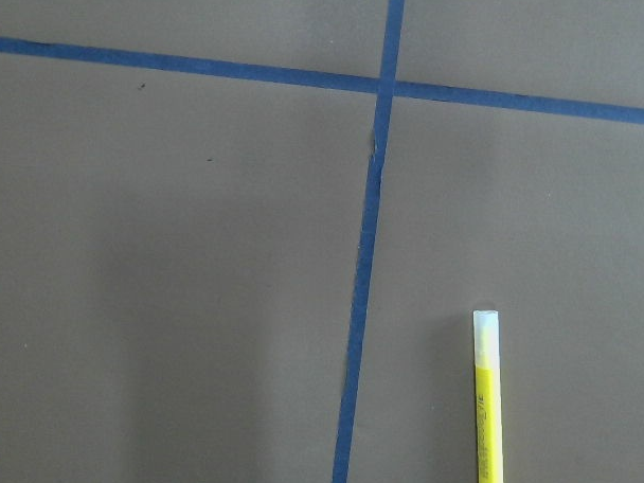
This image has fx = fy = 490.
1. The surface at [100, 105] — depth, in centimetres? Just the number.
32.4
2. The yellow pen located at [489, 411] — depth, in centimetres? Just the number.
32.6
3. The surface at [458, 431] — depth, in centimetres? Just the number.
32.9
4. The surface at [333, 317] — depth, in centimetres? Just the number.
32.8
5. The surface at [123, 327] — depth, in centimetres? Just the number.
32.9
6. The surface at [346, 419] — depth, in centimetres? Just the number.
32.9
